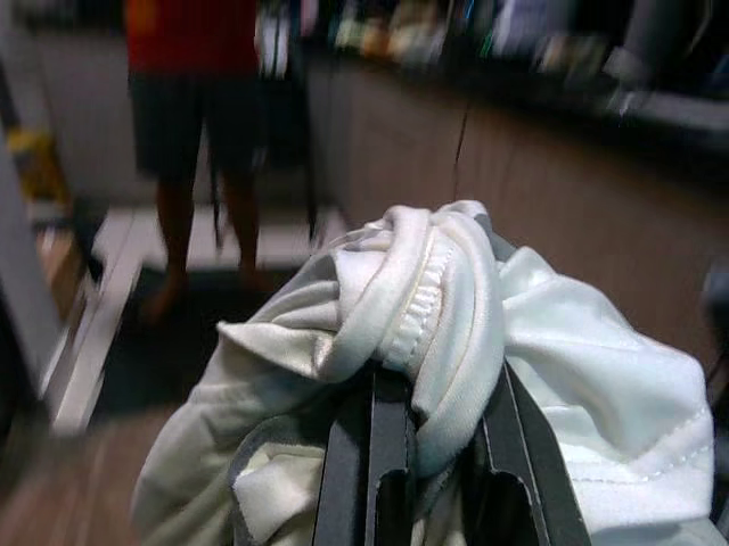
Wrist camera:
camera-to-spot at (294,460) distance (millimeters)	94
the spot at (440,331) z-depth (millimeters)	77
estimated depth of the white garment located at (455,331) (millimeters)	78
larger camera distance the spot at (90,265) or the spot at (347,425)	spot at (90,265)
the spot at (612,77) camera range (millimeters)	1132
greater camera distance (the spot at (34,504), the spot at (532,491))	spot at (34,504)
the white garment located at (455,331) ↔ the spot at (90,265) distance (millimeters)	1364
